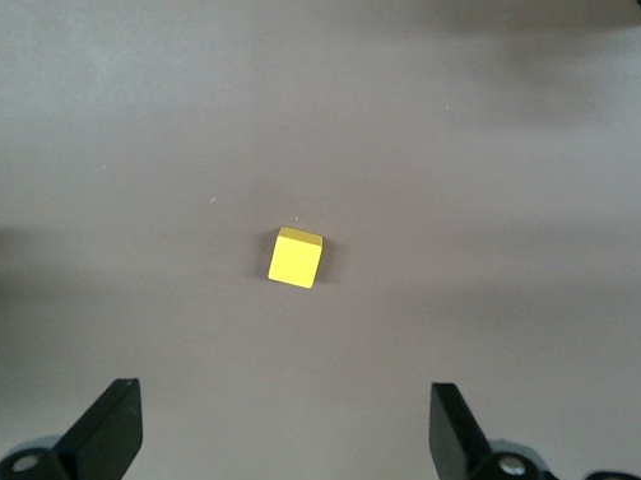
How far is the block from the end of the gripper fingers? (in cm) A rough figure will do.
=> 37
